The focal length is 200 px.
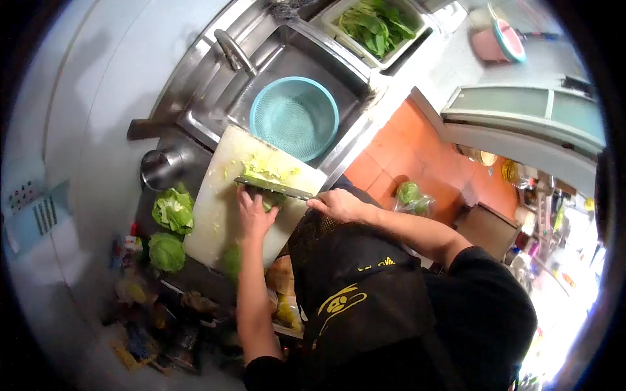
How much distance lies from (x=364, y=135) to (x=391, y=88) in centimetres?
18.5

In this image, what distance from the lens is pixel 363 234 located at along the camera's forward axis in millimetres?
456

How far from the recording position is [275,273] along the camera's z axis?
109.4 cm

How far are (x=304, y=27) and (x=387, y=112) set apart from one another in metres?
0.379

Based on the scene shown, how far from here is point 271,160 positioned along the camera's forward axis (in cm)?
56.2

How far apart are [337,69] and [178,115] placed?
1.917ft

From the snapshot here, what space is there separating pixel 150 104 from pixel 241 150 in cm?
30.3

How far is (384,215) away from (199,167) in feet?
1.797

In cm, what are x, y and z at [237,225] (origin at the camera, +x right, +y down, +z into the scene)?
(-21.9, 8.7, 60.1)

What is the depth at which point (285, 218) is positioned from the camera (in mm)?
624

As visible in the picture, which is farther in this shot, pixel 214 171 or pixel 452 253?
pixel 214 171

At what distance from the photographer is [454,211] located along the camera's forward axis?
4.743ft

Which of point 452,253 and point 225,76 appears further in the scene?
point 225,76

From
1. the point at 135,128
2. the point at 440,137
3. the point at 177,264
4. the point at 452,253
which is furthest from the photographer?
the point at 440,137

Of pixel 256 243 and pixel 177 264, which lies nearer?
pixel 256 243

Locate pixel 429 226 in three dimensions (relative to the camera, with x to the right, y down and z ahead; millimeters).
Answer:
(255, 60, 356)

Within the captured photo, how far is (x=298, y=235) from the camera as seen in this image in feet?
2.280

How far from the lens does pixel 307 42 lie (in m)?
0.597

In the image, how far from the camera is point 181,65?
1.138 ft

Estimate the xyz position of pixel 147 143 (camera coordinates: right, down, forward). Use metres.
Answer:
(-0.495, -0.171, 0.461)

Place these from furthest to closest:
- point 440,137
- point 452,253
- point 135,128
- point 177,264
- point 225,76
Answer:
point 440,137 > point 177,264 > point 225,76 > point 135,128 > point 452,253

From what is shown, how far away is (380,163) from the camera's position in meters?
1.298

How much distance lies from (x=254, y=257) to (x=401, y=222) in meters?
0.351
